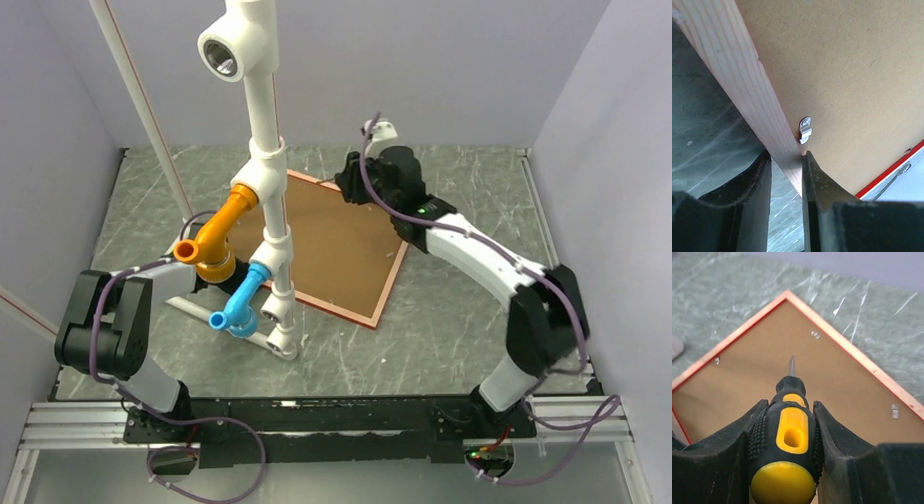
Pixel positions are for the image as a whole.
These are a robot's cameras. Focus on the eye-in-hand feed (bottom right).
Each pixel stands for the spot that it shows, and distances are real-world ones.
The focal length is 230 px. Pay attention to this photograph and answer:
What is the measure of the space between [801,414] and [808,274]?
0.458 meters

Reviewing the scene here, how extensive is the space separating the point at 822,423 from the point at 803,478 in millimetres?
26

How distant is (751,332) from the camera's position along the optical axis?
1.500 ft

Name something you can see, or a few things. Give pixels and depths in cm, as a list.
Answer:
- yellow-and-black screwdriver (792, 430): 9.6 cm
- board (772, 356): 42.4 cm

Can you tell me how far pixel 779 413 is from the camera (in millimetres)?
105

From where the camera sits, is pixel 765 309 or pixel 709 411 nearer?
pixel 709 411

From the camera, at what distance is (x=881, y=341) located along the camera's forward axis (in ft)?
1.314

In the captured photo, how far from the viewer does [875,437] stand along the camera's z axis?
1.100ft

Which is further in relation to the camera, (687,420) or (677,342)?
(677,342)

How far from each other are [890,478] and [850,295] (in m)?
0.464

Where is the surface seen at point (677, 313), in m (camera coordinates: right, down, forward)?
(-0.287, -0.153, 0.538)

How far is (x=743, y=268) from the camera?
0.547 meters

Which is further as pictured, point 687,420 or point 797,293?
point 797,293

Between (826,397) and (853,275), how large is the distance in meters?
0.266

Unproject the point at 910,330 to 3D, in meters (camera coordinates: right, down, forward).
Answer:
(0.198, -0.083, 0.396)

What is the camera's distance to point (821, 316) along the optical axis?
17.61 inches

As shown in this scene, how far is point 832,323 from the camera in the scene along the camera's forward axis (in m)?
0.436

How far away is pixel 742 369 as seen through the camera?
0.429 meters
